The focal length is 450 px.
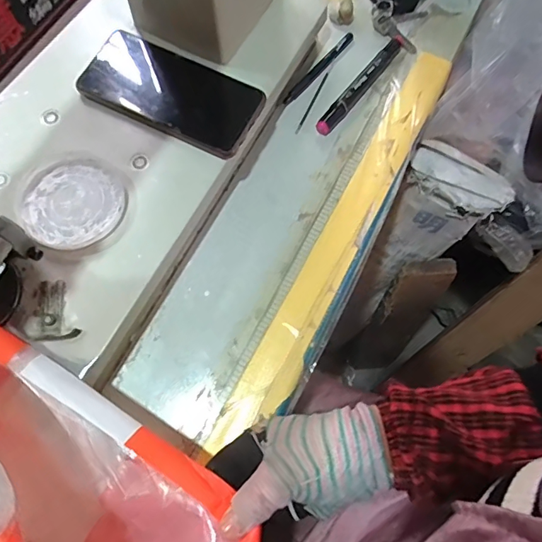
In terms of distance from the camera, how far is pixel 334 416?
32.3 cm

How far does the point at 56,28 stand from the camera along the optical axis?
0.822 feet

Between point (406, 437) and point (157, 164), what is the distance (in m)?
0.31

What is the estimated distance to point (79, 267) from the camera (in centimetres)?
38.0

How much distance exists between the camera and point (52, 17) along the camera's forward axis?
24.2 centimetres

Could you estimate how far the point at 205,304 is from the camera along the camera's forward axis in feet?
1.40

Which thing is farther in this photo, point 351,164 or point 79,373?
point 351,164

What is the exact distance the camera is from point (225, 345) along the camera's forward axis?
16.35 inches

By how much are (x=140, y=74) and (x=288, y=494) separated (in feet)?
1.26

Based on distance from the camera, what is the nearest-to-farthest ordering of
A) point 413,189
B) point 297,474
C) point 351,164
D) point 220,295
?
point 297,474, point 220,295, point 351,164, point 413,189

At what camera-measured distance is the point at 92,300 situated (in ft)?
1.22

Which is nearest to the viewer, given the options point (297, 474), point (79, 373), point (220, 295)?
point (297, 474)

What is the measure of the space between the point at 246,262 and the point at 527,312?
0.47 metres

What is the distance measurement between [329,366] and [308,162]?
30.04 inches

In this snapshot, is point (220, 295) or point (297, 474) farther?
point (220, 295)

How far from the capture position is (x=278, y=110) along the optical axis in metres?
0.49

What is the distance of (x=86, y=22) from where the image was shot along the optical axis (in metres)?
0.45

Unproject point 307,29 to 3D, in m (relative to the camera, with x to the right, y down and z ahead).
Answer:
(0.038, -0.250, 0.466)

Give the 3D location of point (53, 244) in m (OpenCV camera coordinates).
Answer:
(-0.186, -0.022, 0.384)

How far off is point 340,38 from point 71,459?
0.50 metres

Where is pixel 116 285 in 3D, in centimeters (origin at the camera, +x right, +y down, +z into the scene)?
(-12.9, 1.2, 37.4)

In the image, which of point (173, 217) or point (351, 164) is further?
point (351, 164)

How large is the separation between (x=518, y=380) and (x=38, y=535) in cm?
37.7
